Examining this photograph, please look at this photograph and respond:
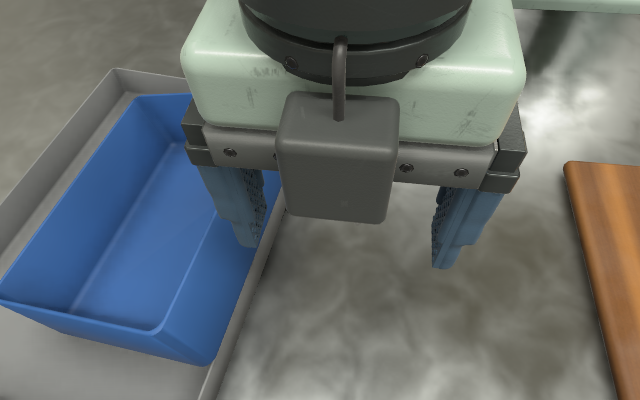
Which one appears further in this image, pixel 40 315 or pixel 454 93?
pixel 40 315

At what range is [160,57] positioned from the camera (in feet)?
2.334

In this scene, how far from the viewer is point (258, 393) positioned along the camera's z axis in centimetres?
40.7

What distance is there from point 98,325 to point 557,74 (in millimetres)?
711

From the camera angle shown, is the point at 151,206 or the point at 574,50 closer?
the point at 151,206

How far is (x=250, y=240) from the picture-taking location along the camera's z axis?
22.1 centimetres

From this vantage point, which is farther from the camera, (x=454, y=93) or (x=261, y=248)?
(x=261, y=248)

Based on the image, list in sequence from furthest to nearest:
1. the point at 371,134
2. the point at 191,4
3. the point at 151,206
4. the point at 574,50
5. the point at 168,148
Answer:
1. the point at 191,4
2. the point at 574,50
3. the point at 168,148
4. the point at 151,206
5. the point at 371,134

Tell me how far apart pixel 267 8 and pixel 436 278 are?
16.78 inches

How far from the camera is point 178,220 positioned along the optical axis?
0.491 m

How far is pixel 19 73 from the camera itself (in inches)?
27.55

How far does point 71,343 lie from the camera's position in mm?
437

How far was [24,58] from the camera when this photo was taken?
0.723 m

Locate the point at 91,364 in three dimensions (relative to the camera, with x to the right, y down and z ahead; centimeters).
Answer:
(-23.7, 17.0, 42.5)

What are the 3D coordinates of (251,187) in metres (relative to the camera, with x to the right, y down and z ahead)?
(-0.034, -0.006, 0.205)

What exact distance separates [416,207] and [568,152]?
0.235m

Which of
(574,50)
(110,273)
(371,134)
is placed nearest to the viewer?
(371,134)

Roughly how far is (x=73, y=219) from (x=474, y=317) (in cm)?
44.8

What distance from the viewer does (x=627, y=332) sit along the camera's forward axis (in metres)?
0.408

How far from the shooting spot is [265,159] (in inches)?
5.66

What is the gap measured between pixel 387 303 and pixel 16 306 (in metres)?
0.354

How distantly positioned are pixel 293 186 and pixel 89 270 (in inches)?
17.51

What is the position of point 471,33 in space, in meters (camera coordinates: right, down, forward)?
(0.041, -0.045, 0.110)
